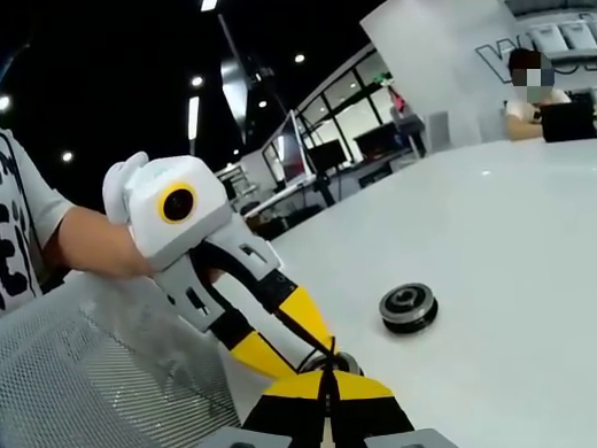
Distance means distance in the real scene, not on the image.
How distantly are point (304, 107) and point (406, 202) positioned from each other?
13.628 ft

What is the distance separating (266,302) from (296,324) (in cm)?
2.5

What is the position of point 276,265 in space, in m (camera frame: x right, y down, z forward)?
(-0.016, 0.029, 0.167)

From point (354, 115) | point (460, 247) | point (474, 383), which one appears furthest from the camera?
point (354, 115)

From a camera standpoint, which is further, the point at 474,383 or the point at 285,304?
the point at 285,304

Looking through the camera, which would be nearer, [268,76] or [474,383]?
[474,383]

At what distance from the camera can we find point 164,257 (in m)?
0.154

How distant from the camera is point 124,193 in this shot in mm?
141

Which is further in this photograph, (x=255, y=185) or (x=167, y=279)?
(x=255, y=185)

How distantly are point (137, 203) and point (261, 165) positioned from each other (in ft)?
15.478

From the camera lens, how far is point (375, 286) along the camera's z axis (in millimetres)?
229

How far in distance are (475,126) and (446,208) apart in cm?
224.8

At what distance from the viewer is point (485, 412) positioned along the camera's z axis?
0.062 meters

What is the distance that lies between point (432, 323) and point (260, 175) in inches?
184.50

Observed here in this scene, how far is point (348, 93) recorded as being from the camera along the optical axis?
340.6 centimetres

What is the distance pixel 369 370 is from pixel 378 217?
35.7 cm

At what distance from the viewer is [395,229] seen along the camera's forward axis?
0.353m

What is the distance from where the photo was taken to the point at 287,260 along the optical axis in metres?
0.458

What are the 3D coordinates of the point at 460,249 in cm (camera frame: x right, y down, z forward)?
(16.7, 2.3, 21.0)

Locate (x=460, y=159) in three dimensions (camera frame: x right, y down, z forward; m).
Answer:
(0.531, -0.235, 0.661)

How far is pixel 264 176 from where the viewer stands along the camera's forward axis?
15.296ft

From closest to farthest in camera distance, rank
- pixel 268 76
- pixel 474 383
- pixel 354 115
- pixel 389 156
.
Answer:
pixel 474 383 → pixel 268 76 → pixel 389 156 → pixel 354 115

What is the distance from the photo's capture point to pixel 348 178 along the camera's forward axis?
6.928 feet
